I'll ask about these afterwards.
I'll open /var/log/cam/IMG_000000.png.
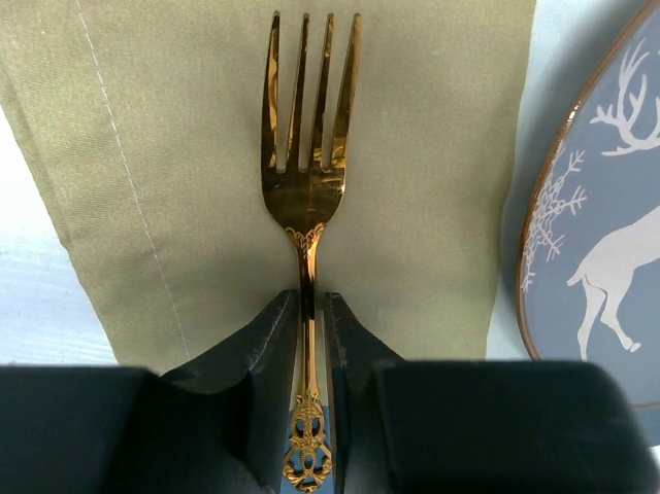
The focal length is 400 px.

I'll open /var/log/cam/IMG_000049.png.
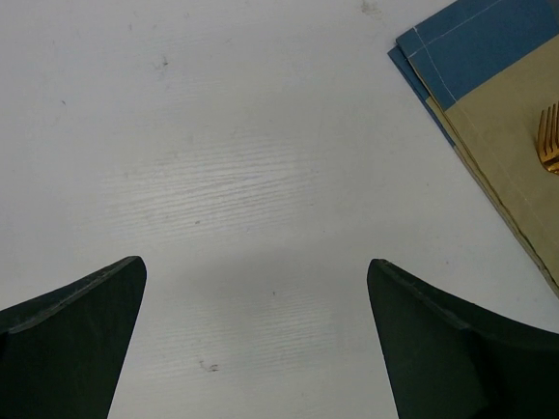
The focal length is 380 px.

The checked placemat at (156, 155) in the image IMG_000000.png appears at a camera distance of 11.2 cm.
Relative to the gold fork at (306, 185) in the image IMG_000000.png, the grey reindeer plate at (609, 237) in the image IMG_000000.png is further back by 3.3 cm.
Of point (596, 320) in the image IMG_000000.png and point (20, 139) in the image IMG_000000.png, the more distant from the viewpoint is point (596, 320) in the image IMG_000000.png.
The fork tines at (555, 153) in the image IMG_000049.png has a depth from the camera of 35.2 cm.
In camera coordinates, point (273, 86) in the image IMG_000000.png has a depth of 10.9 cm.
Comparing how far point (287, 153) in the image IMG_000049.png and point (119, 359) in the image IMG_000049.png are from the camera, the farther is point (287, 153) in the image IMG_000049.png.
